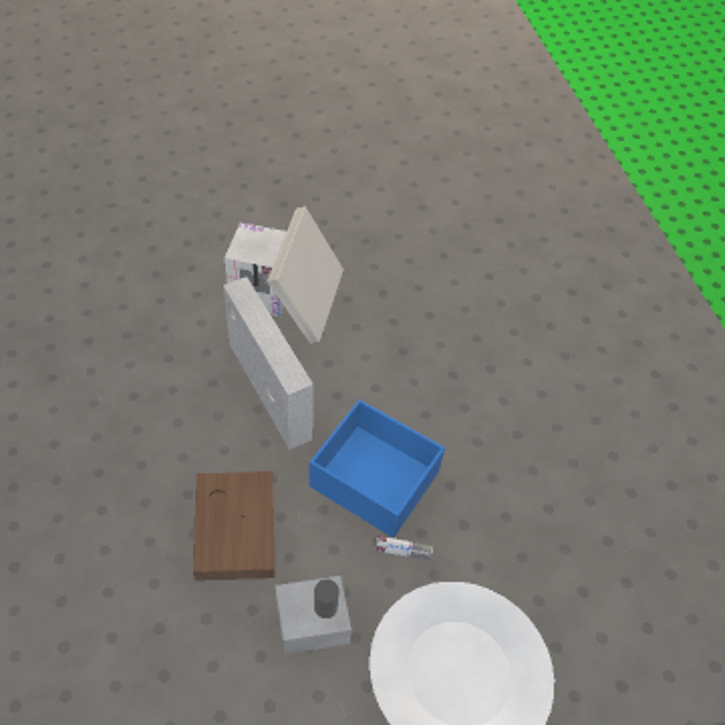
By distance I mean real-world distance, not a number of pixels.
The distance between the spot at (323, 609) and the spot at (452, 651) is 16.6 centimetres.
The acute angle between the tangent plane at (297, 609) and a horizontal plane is 0 degrees.
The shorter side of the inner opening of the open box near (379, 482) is 10.6 centimetres.
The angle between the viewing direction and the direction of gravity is 36 degrees.
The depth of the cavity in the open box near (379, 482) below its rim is 5.9 centimetres.
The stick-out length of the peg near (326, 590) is 4.9 centimetres.
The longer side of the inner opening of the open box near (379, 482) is 11.9 centimetres.
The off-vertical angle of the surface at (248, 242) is 90 degrees.
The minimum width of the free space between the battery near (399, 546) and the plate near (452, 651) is 3.3 centimetres.
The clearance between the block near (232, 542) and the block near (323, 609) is 2.8 centimetres.
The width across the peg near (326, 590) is 2.7 centimetres.
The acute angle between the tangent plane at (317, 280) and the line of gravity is 27 degrees.
